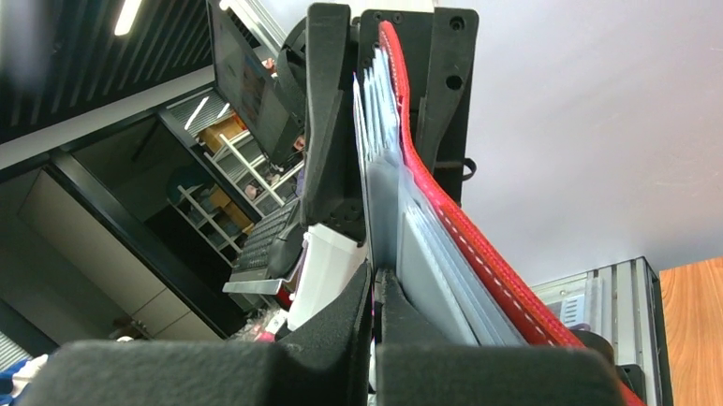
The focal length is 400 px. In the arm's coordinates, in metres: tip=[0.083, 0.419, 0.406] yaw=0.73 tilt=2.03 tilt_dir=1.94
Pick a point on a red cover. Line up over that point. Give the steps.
Red cover: at (530, 315)
Where the gripper would land: below the picture
Offset right in the picture ≈ 0.039 m
Offset up in the picture ≈ -0.066 m (as if seen from straight overhead; perspective puts the point's pixel above the landing spot)
Picture right, in the arm's axes = (cos(yaw), sin(yaw)) = (cos(0.73), sin(0.73)) = (0.745, 0.667)
Picture up, in the arm's axes = (-sin(yaw), cos(yaw)) = (-0.667, 0.745)
Move = offset right × picture right + offset up × picture up = 0.039 × (0.745, 0.667) + (-0.066) × (-0.667, 0.745) = (0.073, -0.023) m
New position = tip + move = (0.083, 0.419) + (0.073, -0.023) = (0.156, 0.396) m
Distance to move = √(0.073² + (-0.023)²) = 0.077 m
Lined up to begin with (within 0.02 m)? 0.077 ≥ 0.02, so no
